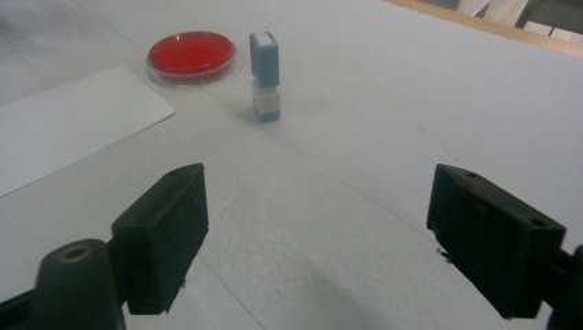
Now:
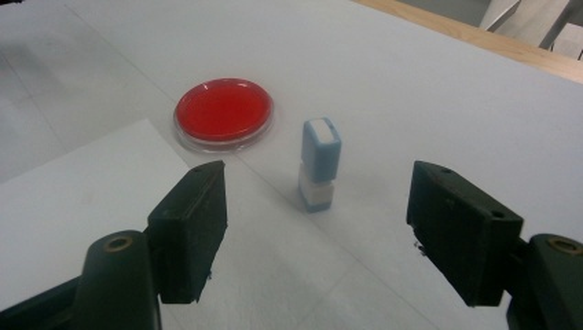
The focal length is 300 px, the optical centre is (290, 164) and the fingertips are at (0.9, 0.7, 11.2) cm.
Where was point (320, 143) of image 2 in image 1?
[260, 45]
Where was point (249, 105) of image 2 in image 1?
[214, 48]
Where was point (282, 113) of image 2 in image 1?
[244, 58]
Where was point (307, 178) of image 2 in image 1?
[256, 88]
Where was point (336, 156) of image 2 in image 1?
[276, 58]
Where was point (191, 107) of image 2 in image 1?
[163, 51]
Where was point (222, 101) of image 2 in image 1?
[190, 46]
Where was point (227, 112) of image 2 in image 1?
[194, 54]
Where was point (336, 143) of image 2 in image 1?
[273, 45]
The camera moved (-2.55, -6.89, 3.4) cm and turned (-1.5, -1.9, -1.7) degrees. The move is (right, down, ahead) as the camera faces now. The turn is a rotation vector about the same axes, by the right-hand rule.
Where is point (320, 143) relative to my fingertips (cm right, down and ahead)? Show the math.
In image 1: (260, 45)
Lens distortion: small
Corrected for the turn = (260, 45) rotated by (1.5, 1.9, 1.7) degrees = (273, 35)
Parallax in y = 35 - 143 = -108 px
Pixels from centre = 35 - 164 = -129 px
Depth = (focal length * move down - pixels from centre * move ahead) / parallax = (300 * (-6.89) - (-129) * 3.4) / (-108) = (-2067 - (-438.6)) / (-108) = -1628.4 / (-108) = 15.1 cm
Right of the camera = (x - centre x) * depth / focal length = (320 - 290) * 15.1 / 300 = 1.5 cm
Down from the camera = (y - centre y) * depth / focal length = (143 - 164) * 15.1 / 300 = -1.1 cm
Offset = (right, down, depth) - fingertips = (1.5, -1.1, 15.1) - (0.9, 0.7, 11.2) = (0.6, -1.8, 3.9) cm
Between the fingers? no
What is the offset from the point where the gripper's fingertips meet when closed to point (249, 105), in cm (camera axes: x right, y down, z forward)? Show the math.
In image 1: (214, 48)
Lens distortion: small
Corrected for the turn = (214, 48) rotated by (1.5, 1.9, 1.7) degrees = (227, 38)
Parallax in y = 38 - 105 = -67 px
Pixels from centre = 38 - 164 = -126 px
Depth = (focal length * move down - pixels from centre * move ahead) / parallax = (300 * (-6.89) - (-126) * 3.4) / (-67) = (-2067 - (-428.4)) / (-67) = -1638.6 / (-67) = 24.5 cm
Right of the camera = (x - centre x) * depth / focal length = (249 - 290) * 24.5 / 300 = -3.3 cm
Down from the camera = (y - centre y) * depth / focal length = (105 - 164) * 24.5 / 300 = -4.8 cm
Offset = (right, down, depth) - fingertips = (-3.3, -4.8, 24.5) - (0.9, 0.7, 11.2) = (-4.2, -5.5, 13.3) cm
Between the fingers? no
